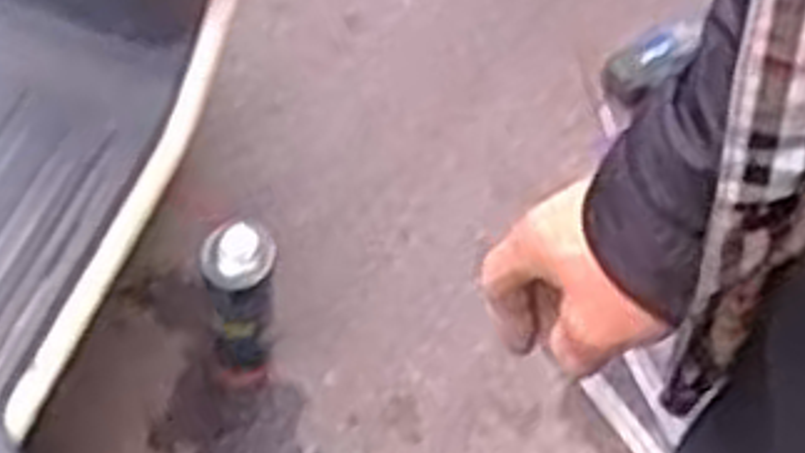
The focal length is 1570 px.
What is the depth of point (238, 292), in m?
1.456
